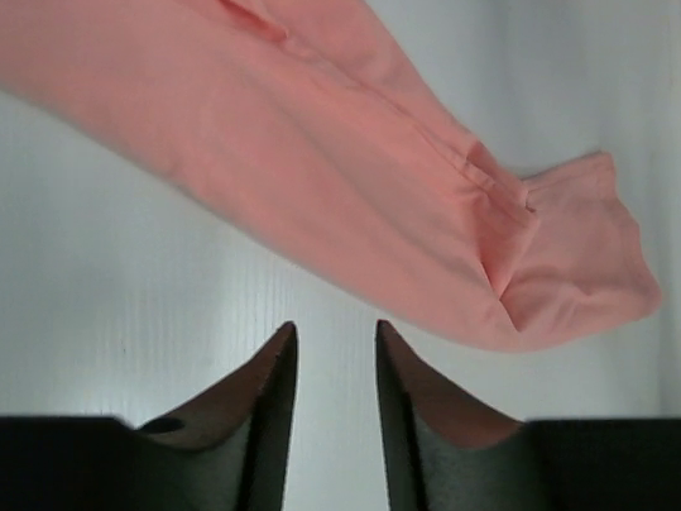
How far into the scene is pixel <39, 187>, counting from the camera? 20.7 cm
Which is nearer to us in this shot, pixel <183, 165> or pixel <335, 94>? pixel <183, 165>
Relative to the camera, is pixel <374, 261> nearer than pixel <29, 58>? no
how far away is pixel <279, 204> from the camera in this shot 26.7 cm
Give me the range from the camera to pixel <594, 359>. 42.2 cm
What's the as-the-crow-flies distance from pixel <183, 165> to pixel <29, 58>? 7.5 cm
